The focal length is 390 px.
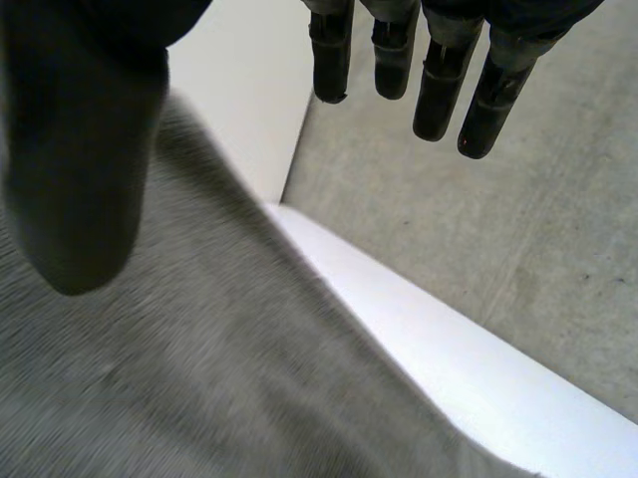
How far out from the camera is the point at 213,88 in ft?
2.489

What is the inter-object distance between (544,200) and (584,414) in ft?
0.995

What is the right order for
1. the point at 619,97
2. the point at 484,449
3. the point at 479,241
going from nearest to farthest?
the point at 484,449, the point at 619,97, the point at 479,241

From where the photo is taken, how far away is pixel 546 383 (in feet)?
1.822

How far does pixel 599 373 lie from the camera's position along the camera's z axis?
1.814ft

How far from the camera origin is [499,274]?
2.126 feet

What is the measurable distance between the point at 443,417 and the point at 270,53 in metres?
0.732

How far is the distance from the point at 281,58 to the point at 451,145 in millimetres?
406

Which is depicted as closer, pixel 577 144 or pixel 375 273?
pixel 577 144

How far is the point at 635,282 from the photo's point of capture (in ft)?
1.719

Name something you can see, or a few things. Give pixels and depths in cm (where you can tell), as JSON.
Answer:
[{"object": "towel", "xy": [200, 378]}, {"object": "counter", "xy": [419, 349], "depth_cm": 55.2}]

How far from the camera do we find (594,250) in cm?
55.5

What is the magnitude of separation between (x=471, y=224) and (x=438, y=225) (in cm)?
6.2

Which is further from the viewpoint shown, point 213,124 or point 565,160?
point 213,124

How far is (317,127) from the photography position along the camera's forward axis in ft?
3.075

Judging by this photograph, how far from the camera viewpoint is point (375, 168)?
0.821 meters

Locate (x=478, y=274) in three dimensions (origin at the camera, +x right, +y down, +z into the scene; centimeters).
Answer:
(28.0, 6.6, 67.2)

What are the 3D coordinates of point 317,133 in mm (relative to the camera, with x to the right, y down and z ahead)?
(5, -243, 938)
